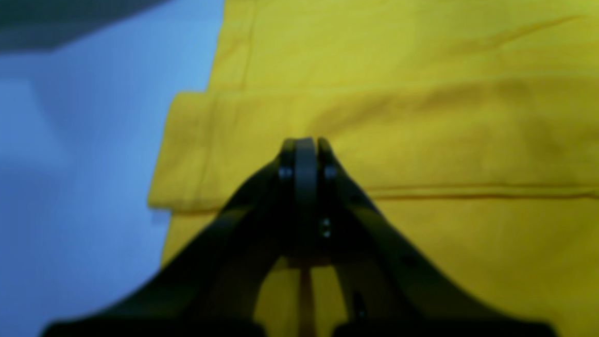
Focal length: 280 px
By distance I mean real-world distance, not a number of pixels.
As the crow flies, the spot at pixel column 558, row 199 to the spot at pixel column 501, row 55 is 9 centimeters.
Comparing the spot at pixel column 270, row 56 with the spot at pixel column 558, row 199, the nearer to the camera is the spot at pixel column 558, row 199.
Along the camera's viewing axis, the spot at pixel column 501, row 55 is 16 centimeters out.
Of the spot at pixel column 419, row 83 and the spot at pixel column 21, row 94, the one nearer the lens is the spot at pixel column 419, row 83.
distance from the spot at pixel column 79, row 24 to the spot at pixel column 21, row 94 is roughly 7 centimeters
Seen from the camera, the spot at pixel column 79, row 24 lies further off than the spot at pixel column 450, row 2 by about 3 centimeters.
The spot at pixel column 270, row 56 lies at a distance from the spot at pixel column 450, row 2 of about 12 centimeters.
